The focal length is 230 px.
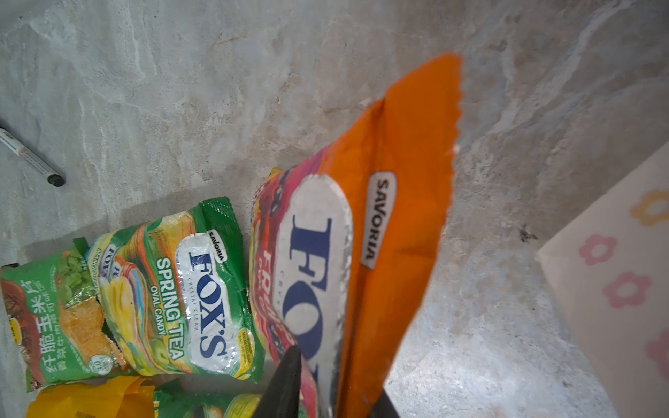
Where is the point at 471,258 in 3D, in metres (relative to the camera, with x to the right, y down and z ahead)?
(0.098, 0.022, 0.154)

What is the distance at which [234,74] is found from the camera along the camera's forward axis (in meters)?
0.187

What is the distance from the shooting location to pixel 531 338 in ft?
0.488

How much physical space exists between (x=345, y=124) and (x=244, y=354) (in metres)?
0.173

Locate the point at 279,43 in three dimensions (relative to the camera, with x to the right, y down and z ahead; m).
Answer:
(-0.033, -0.126, 0.175)

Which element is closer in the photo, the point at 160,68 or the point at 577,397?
the point at 577,397

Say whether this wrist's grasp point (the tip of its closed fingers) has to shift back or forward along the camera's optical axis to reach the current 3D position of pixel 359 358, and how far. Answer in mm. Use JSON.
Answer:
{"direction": "back", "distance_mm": 31}

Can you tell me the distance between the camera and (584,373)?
14.3 centimetres

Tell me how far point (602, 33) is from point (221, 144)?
0.250 metres

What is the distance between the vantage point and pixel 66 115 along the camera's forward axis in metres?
0.236

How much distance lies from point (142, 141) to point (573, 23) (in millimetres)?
319

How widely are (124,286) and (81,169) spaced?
14.3cm

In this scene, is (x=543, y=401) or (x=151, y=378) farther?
(x=151, y=378)

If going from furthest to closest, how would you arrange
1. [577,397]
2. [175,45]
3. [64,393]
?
[64,393], [175,45], [577,397]

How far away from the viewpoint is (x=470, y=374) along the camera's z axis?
15.9 cm

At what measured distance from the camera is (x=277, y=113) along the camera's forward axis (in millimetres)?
180

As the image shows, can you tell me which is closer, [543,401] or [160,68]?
[543,401]

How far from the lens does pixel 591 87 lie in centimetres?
13.2

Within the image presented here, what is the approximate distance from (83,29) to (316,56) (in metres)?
0.236

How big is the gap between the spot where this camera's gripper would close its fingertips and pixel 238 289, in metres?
0.098

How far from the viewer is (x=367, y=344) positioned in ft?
0.204

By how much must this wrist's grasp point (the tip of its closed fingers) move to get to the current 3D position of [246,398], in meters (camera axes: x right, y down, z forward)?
(-0.059, 0.079, 0.091)

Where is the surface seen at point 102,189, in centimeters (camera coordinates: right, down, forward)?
(-21.9, -3.1, 23.2)

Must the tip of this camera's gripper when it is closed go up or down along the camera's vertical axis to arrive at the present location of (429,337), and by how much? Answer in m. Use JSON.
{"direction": "down", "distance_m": 0.024}

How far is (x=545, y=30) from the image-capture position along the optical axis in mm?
135

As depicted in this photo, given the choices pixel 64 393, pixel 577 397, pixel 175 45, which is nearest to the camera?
pixel 577 397
